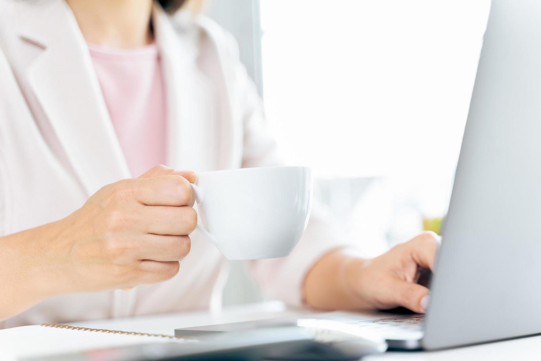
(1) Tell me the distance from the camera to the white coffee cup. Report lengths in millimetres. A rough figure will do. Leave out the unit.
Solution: 549
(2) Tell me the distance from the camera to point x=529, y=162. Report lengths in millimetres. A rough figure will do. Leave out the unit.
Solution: 485
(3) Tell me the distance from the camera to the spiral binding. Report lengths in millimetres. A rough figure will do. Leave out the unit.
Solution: 578
